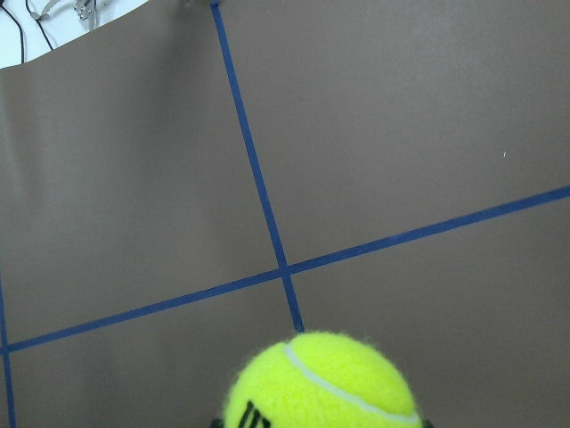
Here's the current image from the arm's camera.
Is it the surface at (313, 132) or the surface at (530, 199) that's closer to the camera? the surface at (530, 199)
If you measured straight from the surface at (557, 155) to the surface at (530, 199) with a ruler, what would you get (centimeters)? Roughly is fine. Spell it out. five centimetres
Say the depth of the surface at (188, 249). (Unit: centimeters) Roughly is fine. Spell it out. forty-nine centimetres
Checking: how far is the surface at (313, 132) from the surface at (117, 141) (centimeters)? Roughly is fine. Spell it out. twenty-six centimetres
From the camera, how far is the surface at (289, 193) (centimeters)? Roughly is fine. Spell it out. forty-six centimetres
